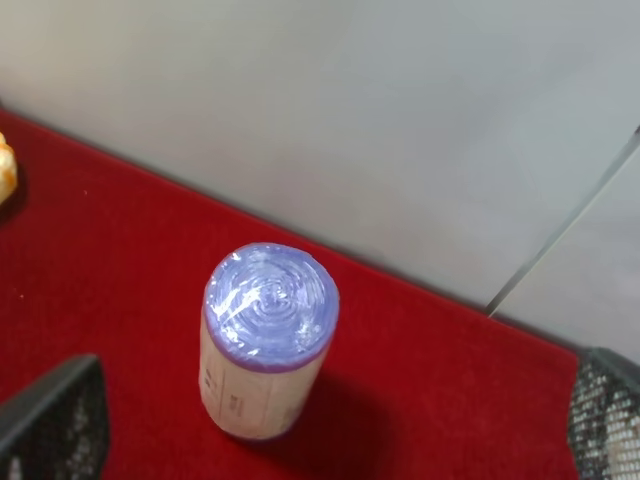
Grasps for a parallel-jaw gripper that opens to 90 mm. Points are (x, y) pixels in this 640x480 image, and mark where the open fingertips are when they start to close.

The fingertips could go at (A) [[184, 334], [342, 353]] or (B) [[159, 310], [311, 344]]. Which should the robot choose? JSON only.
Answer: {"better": "A", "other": "finger_hits_object"}

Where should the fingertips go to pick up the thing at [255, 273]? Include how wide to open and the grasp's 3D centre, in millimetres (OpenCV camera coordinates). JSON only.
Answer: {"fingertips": [[182, 306], [348, 349]], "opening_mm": 84, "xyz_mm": [-27, 42, 298]}

